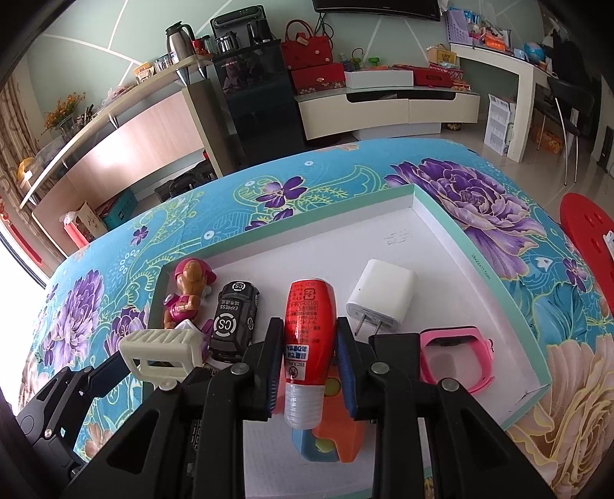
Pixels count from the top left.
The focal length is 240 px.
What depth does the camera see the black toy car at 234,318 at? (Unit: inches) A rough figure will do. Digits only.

6

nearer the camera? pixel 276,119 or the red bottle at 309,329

red bottle at 309,329

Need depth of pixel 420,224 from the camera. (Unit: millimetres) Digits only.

220

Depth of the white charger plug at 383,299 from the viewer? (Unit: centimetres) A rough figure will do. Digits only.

15

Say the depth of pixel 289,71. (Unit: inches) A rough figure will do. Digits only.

38

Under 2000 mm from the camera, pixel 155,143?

yes

